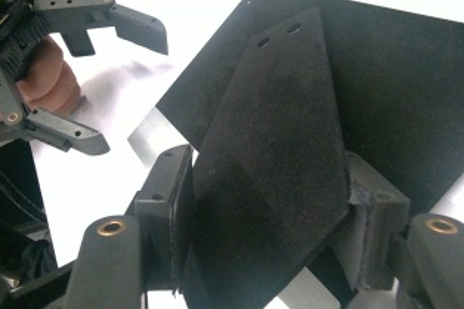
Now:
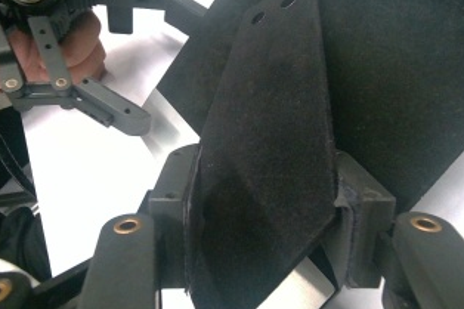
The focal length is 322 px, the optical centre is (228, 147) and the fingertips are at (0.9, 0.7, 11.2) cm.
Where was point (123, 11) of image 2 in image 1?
[78, 34]
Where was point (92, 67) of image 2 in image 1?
[64, 94]
